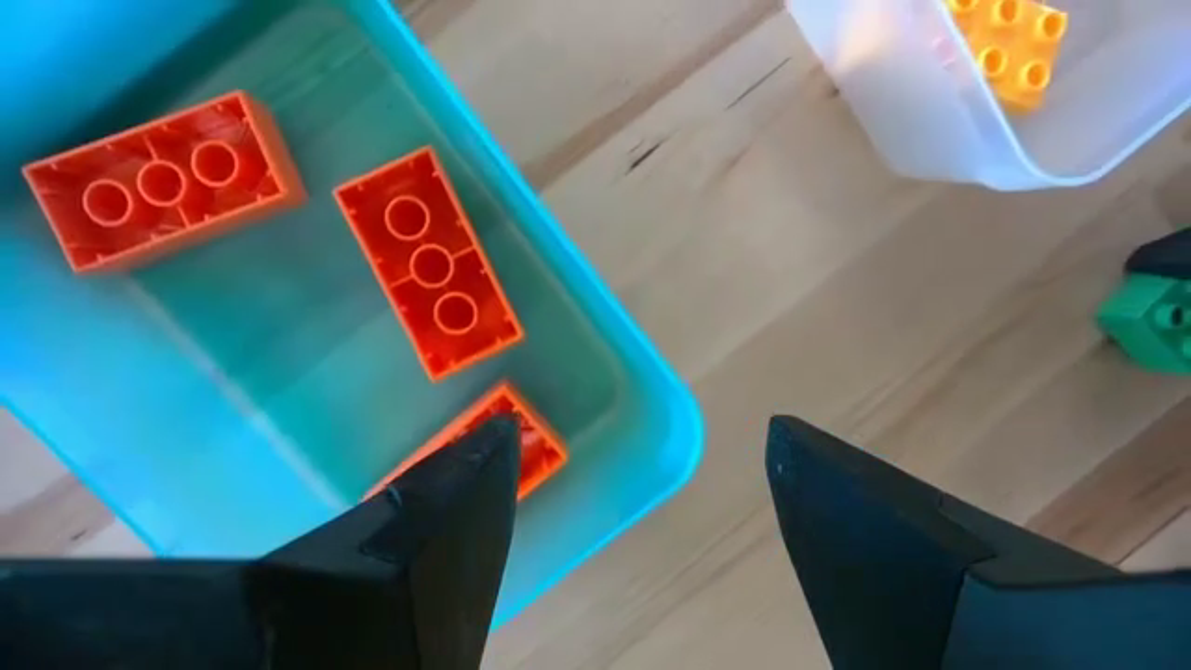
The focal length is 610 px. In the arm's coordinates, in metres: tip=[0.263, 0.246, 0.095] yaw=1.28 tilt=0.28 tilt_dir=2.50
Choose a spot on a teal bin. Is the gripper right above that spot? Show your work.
Teal bin: at (641, 402)
Going straight down, the gripper lands at: (599, 367)
Offset right in the picture ~ 0.014 m
Offset up in the picture ~ -0.013 m
Picture right, in the arm's axes = (cos(yaw), sin(yaw)) = (cos(1.28), sin(1.28)) = (0.287, 0.958)
Picture up, in the arm's axes = (-sin(yaw), cos(yaw)) = (-0.958, 0.287)
Move = offset right * picture right + offset up * picture up = 0.014 * (0.287, 0.958) + (-0.013) * (-0.958, 0.287) = (0.016, 0.010) m
Goal = tip + move = (0.263, 0.246) + (0.016, 0.010) = (0.279, 0.256) m
Length of the move = sqrt(0.016**2 + 0.010**2) = 0.019 m
Lined up (within 0.02 m)? 0.019 < 0.02, so yes
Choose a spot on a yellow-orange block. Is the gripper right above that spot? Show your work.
Yellow-orange block: at (1007, 38)
Going straight down, the gripper lands at: (599, 367)
Offset right in the picture ~ 0.132 m
Offset up in the picture ~ 0.109 m
Picture right, in the arm's axes = (cos(yaw), sin(yaw)) = (cos(1.28), sin(1.28)) = (0.287, 0.958)
Picture up, in the arm's axes = (-sin(yaw), cos(yaw)) = (-0.958, 0.287)
Move = offset right * picture right + offset up * picture up = 0.132 * (0.287, 0.958) + 0.109 * (-0.958, 0.287) = (-0.067, 0.158) m
Goal = tip + move = (0.263, 0.246) + (-0.067, 0.158) = (0.196, 0.404) m
Length of the move = sqrt((-0.067)**2 + 0.158**2) = 0.172 m
Lined up (within 0.02 m)? 0.172 >= 0.02, so no
